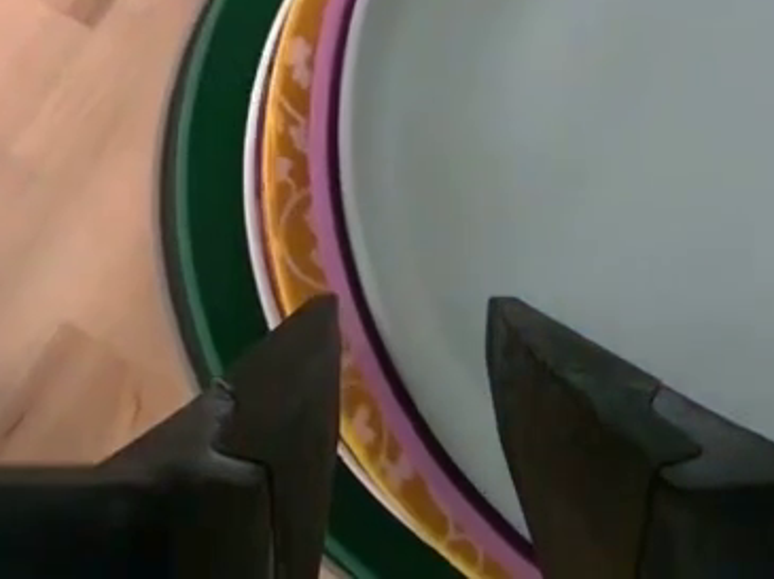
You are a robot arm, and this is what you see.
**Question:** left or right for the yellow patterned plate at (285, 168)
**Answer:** Left

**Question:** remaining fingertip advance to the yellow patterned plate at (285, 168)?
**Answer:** Around 3.3 centimetres

